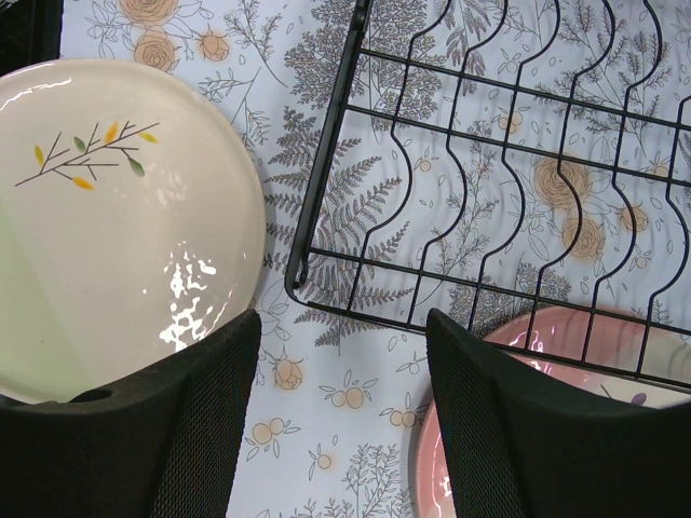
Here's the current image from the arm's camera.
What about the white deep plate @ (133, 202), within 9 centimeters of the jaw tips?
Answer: No
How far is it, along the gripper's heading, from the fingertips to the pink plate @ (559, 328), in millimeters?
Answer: 57 millimeters
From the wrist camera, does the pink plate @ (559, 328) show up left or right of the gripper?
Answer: Right
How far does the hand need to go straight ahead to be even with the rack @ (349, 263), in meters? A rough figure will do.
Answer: 0.09 meters
